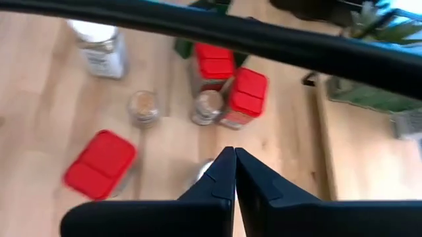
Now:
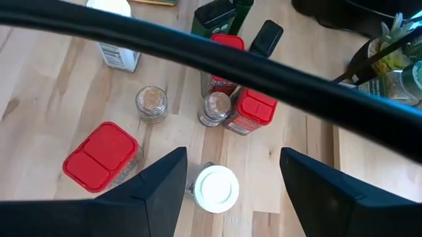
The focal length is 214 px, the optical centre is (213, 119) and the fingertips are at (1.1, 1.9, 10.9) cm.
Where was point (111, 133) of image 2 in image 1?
[108, 140]
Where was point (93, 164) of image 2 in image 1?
[94, 174]
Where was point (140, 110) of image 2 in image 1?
[132, 116]
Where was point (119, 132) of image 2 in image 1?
[117, 139]
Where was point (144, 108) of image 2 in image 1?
[137, 113]
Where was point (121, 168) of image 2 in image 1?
[122, 175]
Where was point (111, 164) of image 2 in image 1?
[113, 172]
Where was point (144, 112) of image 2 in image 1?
[137, 118]
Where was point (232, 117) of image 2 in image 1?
[224, 113]
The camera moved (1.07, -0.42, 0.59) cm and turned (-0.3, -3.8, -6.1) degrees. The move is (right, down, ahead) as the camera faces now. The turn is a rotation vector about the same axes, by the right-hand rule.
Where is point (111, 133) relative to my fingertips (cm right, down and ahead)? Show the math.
In image 1: (108, 140)
Lens distortion: small
With the camera's turn undone = (108, 140) rotated by (0.3, 3.8, 6.1) degrees = (124, 128)
Shift in x = 124 − 111 = 13 px
Pixels from centre = 124 − 213 = -89 px
Depth = (focal length × move right − pixels from centre × move ahead) / shift = (214 × 1.07 − (-89) × 0.59) / 13 = (228.98 − (-52.51)) / 13 = 281.49 / 13 = 21.7 cm
Right of the camera ≈ -10.5 cm
Down from the camera ≈ 1.4 cm
From the fingertips = (right, down, depth) − fingertips = (-10.5, 1.4, 21.7) − (1.1, 1.9, 10.9) = (-11.6, -0.5, 10.8) cm
Between the fingers? no
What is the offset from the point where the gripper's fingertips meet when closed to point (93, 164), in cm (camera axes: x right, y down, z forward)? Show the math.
In image 1: (94, 174)
Lens distortion: small
With the camera's turn undone = (94, 174) rotated by (0.3, 3.8, 6.1) degrees = (107, 159)
Shift in x = 107 − 93 = 14 px
Pixels from centre = 107 − 213 = -106 px
Depth = (focal length × move right − pixels from centre × move ahead) / shift = (214 × 1.07 − (-106) × 0.59) / 14 = (228.98 − (-62.54)) / 14 = 291.52 / 14 = 20.8 cm
Right of the camera = (x − centre x) × depth / focal length = (93 − 213) × 20.8 / 214 = -11.7 cm
Down from the camera = (y − centre y) × depth / focal length = (164 − 119) × 20.8 / 214 = 4.4 cm
From the fingertips = (right, down, depth) − fingertips = (-11.7, 4.4, 20.8) − (1.1, 1.9, 10.9) = (-12.8, 2.5, 9.9) cm
Between the fingers? no
